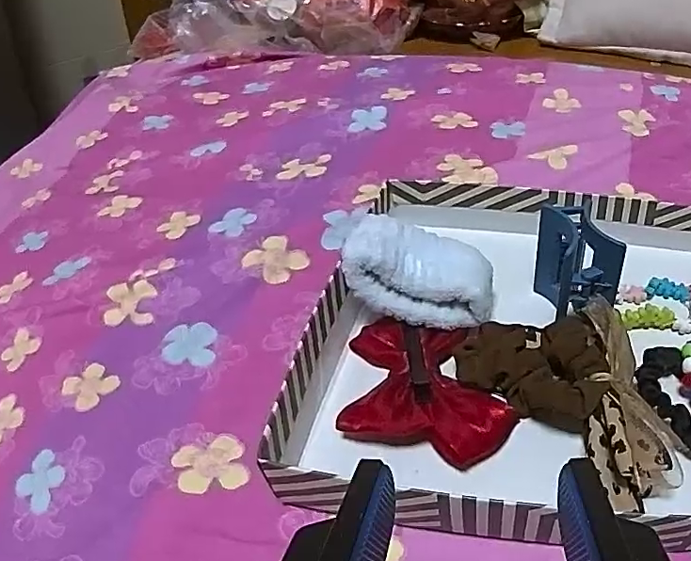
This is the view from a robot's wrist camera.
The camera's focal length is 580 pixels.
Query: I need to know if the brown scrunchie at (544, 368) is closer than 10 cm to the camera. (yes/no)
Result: no
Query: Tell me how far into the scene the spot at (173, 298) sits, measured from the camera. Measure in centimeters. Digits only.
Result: 38.7
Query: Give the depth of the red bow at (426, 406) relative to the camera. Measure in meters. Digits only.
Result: 0.263
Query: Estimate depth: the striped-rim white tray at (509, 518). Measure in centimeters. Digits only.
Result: 20.3
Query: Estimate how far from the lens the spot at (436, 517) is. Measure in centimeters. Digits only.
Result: 21.9
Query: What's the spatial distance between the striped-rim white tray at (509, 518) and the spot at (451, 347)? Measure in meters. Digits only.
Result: 0.108
